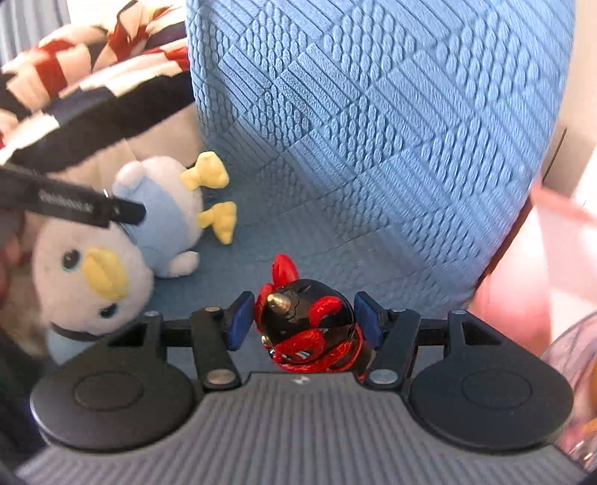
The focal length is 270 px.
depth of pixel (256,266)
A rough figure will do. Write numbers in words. twenty-seven centimetres
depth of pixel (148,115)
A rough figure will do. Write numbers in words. twenty-six centimetres
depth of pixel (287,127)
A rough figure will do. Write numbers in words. twenty-four centimetres
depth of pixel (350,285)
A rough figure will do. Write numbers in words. twenty-nine centimetres
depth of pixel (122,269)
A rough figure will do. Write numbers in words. eighteen centimetres
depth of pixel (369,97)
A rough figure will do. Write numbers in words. eighteen centimetres
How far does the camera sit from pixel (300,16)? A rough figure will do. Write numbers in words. sixteen centimetres
